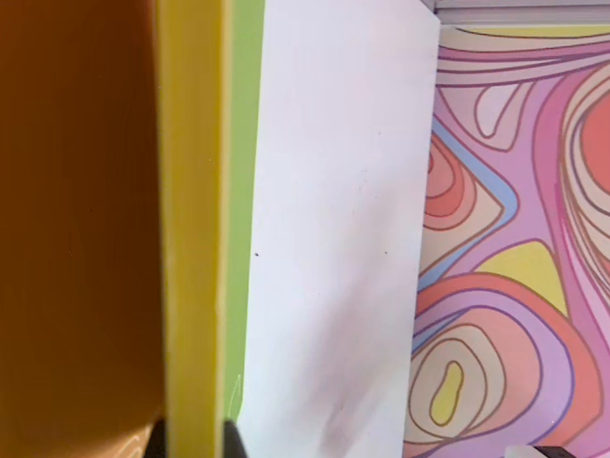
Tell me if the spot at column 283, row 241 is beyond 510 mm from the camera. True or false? False
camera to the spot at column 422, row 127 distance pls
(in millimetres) Roughly 739 mm
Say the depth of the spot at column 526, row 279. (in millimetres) Roughly 857 mm
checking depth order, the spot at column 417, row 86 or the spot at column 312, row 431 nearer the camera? The spot at column 312, row 431
